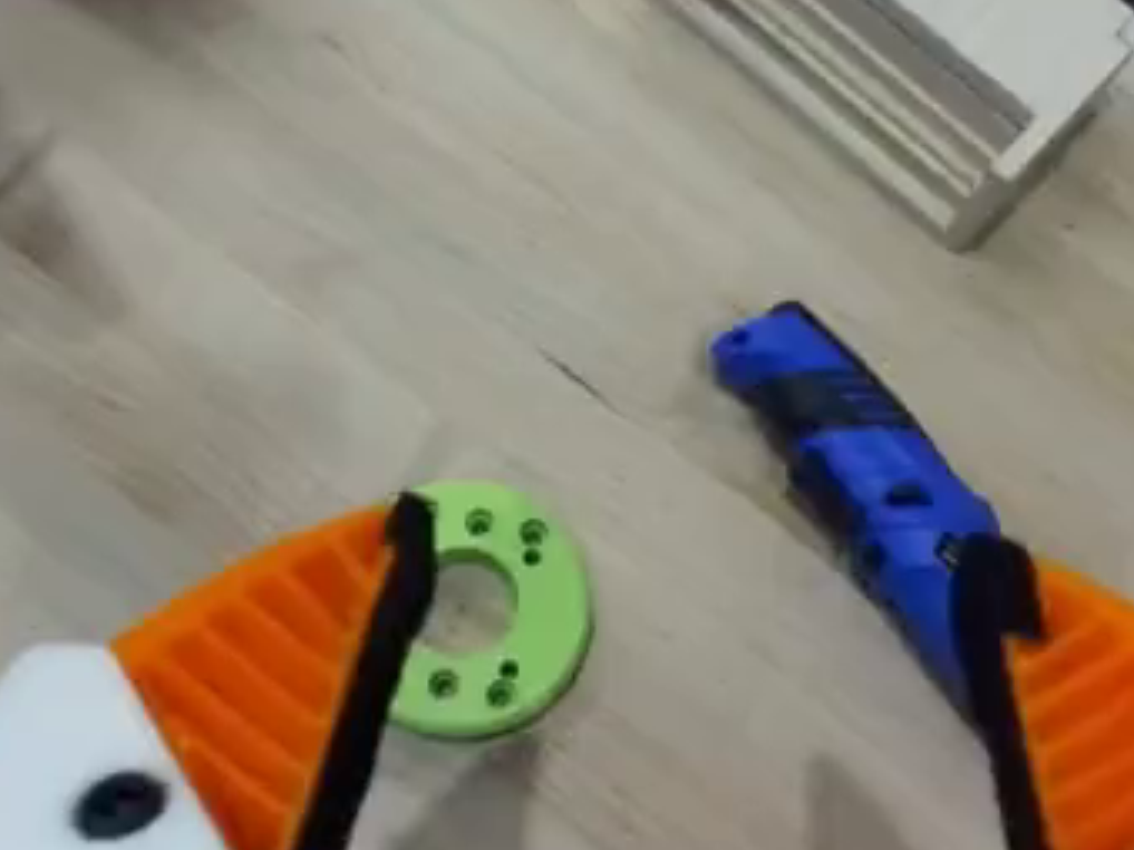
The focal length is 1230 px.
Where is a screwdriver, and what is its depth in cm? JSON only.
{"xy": [858, 490], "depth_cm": 43.1}
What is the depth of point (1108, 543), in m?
0.482
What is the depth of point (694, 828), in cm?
42.3
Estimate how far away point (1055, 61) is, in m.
0.488
